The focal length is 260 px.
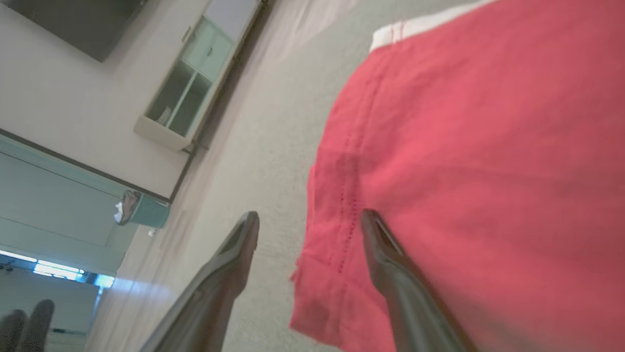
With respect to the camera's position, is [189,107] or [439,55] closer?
[439,55]

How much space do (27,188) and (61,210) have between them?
24.8cm

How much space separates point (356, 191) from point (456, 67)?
0.201 feet

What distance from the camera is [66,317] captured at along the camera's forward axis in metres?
2.095

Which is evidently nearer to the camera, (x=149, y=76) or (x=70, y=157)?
(x=70, y=157)

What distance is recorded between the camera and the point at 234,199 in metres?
0.311

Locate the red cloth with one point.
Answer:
(492, 146)

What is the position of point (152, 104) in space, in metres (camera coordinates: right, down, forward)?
(-1.136, -0.507, 1.815)

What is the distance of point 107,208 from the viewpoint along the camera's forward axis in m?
1.992

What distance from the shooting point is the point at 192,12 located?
2.321 meters

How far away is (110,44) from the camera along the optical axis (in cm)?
185.0

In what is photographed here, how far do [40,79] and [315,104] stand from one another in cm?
224.9

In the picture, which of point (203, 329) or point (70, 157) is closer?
point (203, 329)

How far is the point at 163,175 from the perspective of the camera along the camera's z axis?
2.024 m

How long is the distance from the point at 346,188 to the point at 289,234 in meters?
0.107

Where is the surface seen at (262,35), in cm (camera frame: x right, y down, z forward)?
(-45.7, -127.0, 240.4)

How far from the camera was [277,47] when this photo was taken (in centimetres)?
184.8

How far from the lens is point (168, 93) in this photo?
6.195 feet
